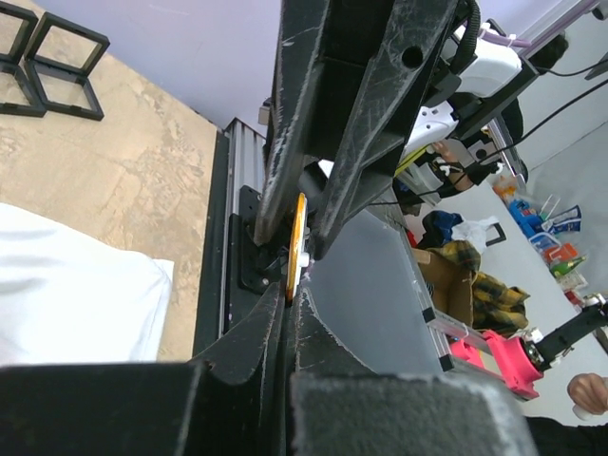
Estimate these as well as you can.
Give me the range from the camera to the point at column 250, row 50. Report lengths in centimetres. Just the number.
63.5

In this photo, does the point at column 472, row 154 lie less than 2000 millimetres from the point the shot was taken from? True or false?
True

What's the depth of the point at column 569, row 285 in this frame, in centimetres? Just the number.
222.1

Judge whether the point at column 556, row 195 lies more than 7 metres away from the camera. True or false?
False

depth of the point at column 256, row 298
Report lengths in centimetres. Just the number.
48.7

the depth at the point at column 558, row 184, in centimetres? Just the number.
269.2

